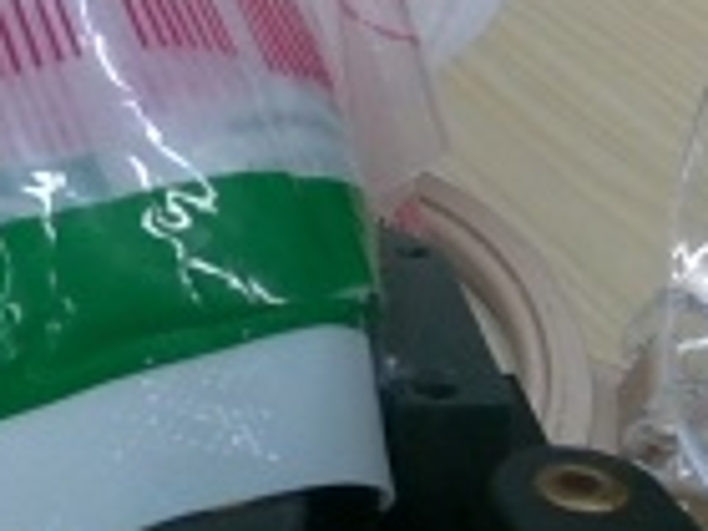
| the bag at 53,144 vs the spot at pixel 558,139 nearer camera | the bag at 53,144 |
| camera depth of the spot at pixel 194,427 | 8 centimeters |
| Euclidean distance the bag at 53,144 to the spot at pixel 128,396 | 2 centimeters |
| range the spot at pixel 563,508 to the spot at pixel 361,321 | 2 centimeters |
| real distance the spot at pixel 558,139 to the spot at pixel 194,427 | 26 centimeters |
